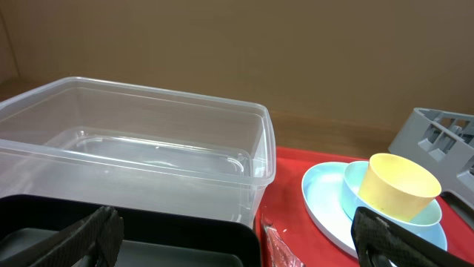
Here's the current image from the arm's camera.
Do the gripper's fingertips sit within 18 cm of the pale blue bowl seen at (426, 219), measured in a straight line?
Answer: Nope.
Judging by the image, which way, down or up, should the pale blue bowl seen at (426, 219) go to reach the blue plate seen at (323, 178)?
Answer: Up.
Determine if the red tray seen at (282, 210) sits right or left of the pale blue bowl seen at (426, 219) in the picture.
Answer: Left.
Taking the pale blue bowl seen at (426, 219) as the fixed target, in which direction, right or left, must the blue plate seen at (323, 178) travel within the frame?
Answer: Right.
